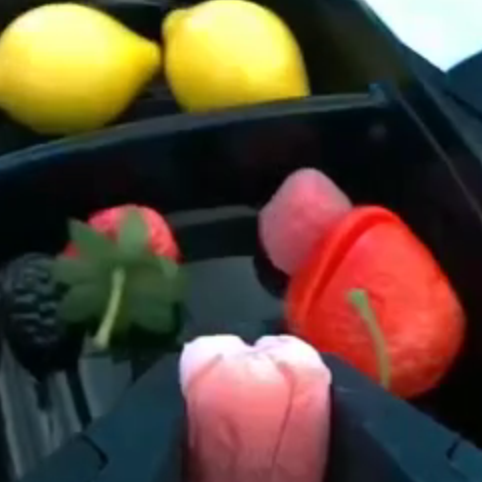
Suppose a camera move to centre the dark berry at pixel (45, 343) is too large. Which side of centre will the dark berry end up on, right or left? -> right
Turning the photo upside down by flipping it top to bottom, on which side would the dark berry appear, right or left? -> left
